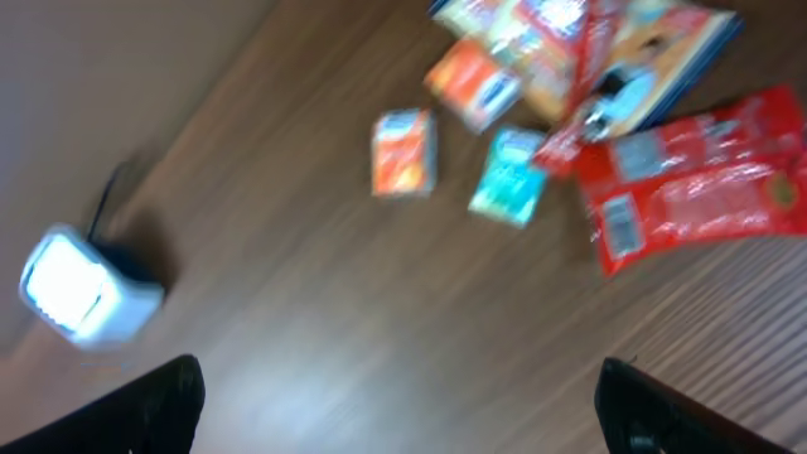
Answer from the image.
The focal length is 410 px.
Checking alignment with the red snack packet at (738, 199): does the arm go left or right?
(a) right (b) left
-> a
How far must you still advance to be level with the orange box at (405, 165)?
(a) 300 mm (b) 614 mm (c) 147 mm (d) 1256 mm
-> a
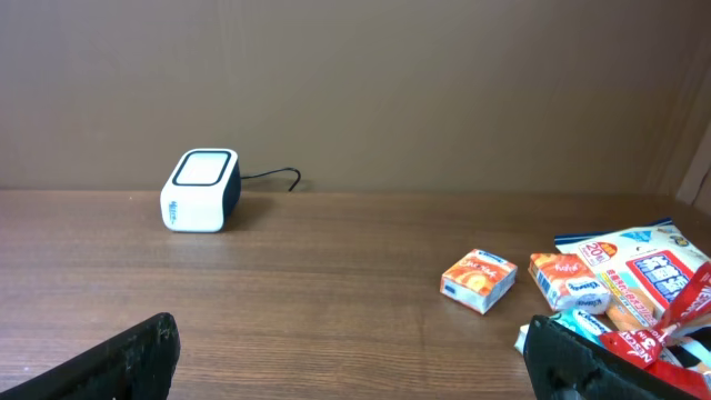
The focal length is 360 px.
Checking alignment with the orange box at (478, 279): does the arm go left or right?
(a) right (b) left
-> a
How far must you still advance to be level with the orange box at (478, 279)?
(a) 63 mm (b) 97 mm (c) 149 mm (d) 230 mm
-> d
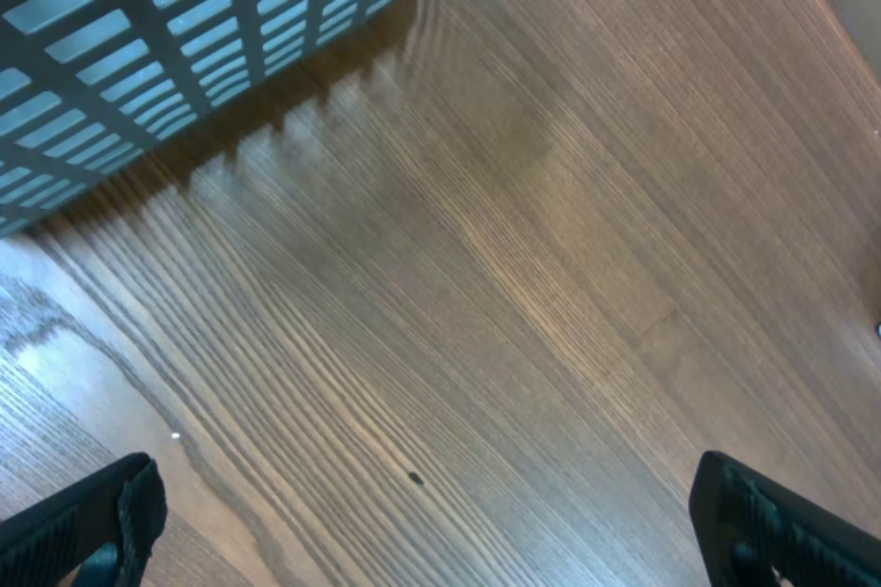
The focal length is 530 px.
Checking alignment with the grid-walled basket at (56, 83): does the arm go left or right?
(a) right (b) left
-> b
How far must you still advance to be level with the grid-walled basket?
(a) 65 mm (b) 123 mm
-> b
